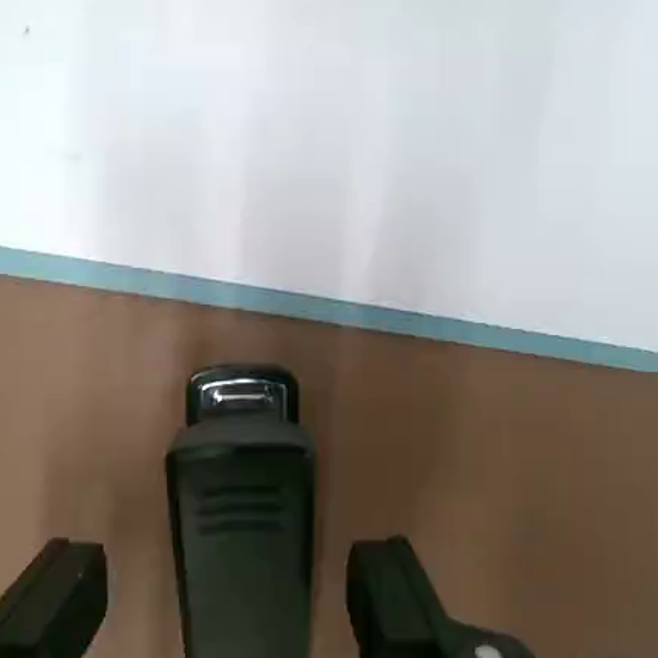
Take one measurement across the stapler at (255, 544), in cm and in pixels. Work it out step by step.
Actual span ≈ 3.4 cm
Edges: (173, 544), (312, 544)
Span in the image = 312 - 173 = 139 px
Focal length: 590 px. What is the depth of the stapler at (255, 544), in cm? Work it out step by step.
Distance from the camera = focal length * actual span / span in the image = 590 * 3.4 / 139 = 14.4 cm
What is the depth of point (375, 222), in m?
0.205
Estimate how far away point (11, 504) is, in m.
0.211
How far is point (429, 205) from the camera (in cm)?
20.6
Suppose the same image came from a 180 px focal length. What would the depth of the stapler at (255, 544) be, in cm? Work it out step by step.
Distance from the camera = focal length * actual span / span in the image = 180 * 3.4 / 139 = 4.4 cm
